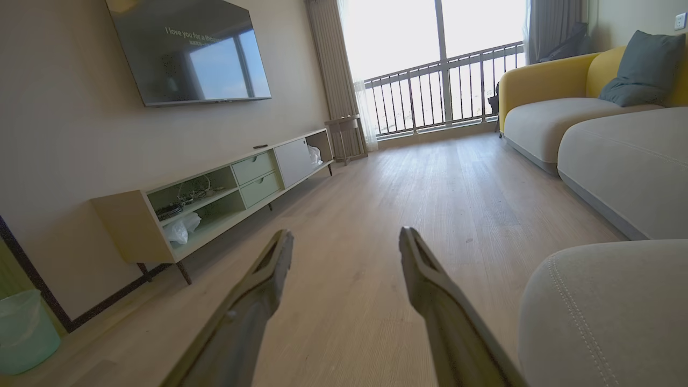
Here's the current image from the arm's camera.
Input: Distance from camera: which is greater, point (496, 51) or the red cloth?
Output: no red cloth visible
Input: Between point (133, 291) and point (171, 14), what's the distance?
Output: 1.58 meters
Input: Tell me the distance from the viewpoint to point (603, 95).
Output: 1.40 meters
